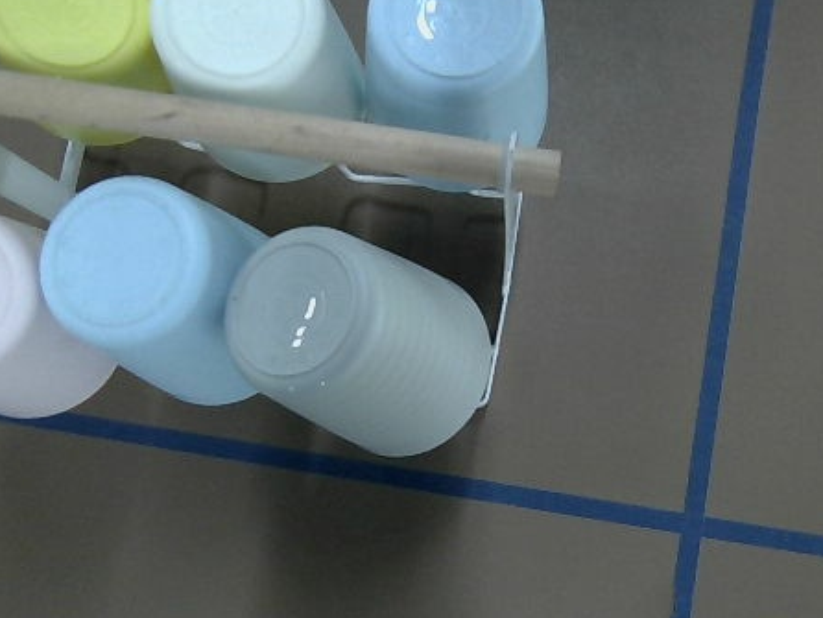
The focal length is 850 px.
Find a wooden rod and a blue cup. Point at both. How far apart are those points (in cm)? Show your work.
Wooden rod: at (43, 100), depth ≈ 25.9 cm
Blue cup: at (141, 259), depth ≈ 26.5 cm
Offset in the image plane ≈ 5.5 cm
Depth offset = 26.5 - 25.9 = 0.6 cm
Distance = √(offset in the image plane² + depth offset²) = √(5.5² + 0.6²) = 5.5 cm
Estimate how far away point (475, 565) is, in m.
0.407
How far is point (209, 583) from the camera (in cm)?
40.9
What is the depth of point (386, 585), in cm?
40.7
